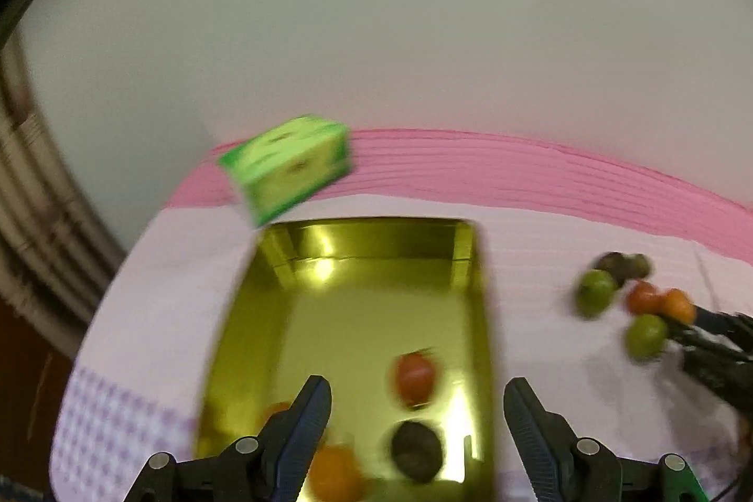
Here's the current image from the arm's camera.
Of the gold tray at pixel column 483, row 334 and the dark fruit at pixel column 417, row 451, the one sitting further away is the gold tray.
In reality, the red tomato at pixel column 415, row 379 is 2.8 centimetres wide.
From the lens, the green tissue box at pixel column 289, row 172 is about 29.5 centimetres away.
